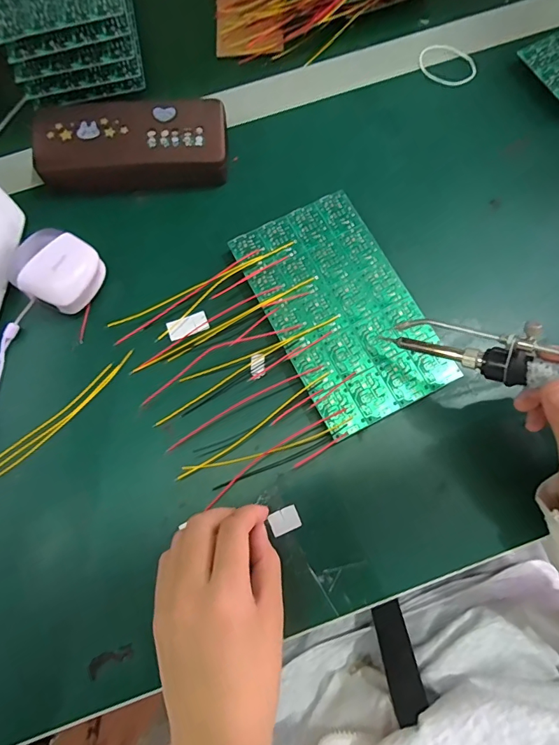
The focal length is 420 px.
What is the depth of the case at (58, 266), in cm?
31.9
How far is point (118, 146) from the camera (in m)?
0.33
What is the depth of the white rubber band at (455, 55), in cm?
38.8
